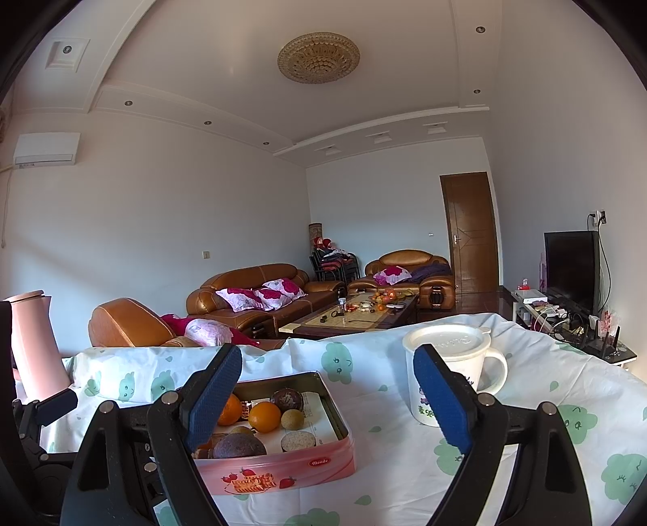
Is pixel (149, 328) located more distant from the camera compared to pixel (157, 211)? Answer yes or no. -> No
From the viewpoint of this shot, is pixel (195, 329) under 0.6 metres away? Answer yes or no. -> No
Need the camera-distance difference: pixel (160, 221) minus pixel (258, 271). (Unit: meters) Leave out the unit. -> -1.02
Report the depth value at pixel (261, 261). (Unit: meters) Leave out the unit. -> 3.63
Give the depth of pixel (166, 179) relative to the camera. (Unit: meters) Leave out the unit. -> 2.27
